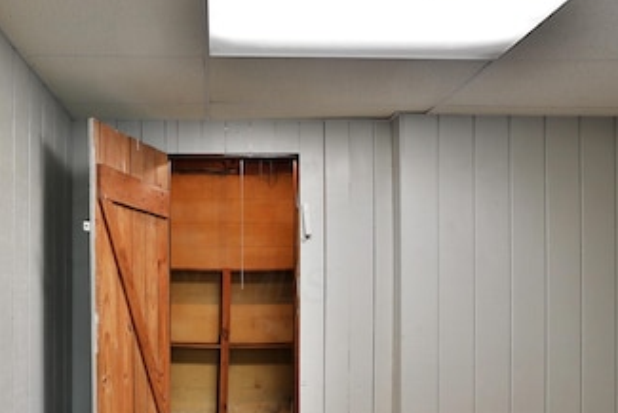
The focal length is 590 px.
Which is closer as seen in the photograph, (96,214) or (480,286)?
(96,214)

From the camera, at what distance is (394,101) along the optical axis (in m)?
3.29

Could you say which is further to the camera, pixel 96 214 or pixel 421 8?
pixel 96 214

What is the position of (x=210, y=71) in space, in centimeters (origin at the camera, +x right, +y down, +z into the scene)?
(-46, -60, 274)

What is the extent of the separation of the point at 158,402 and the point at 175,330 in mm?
1471

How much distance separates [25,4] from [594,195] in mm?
3115

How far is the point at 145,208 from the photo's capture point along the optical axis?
3130mm

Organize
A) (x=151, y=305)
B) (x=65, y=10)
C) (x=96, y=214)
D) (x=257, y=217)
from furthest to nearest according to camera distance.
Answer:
(x=257, y=217) → (x=151, y=305) → (x=96, y=214) → (x=65, y=10)

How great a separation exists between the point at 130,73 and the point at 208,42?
55 centimetres

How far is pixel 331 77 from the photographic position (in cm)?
287

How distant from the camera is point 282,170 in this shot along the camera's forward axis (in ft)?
15.3

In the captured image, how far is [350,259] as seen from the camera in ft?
11.6

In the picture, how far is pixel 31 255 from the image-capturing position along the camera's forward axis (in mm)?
2535

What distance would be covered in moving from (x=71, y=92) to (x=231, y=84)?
0.83m

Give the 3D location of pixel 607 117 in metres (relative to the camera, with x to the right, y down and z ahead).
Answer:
(1.63, -0.47, 3.75)

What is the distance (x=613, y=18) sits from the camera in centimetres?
242

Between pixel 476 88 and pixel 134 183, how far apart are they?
1747mm

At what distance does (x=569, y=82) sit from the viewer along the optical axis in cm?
312

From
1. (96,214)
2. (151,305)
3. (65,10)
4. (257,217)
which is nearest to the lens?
(65,10)

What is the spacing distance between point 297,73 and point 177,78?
1.83 feet

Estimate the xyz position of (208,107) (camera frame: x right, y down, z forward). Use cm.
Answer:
(-56, -53, 326)

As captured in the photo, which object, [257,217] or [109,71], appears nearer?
[109,71]

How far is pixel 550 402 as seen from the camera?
3489 millimetres
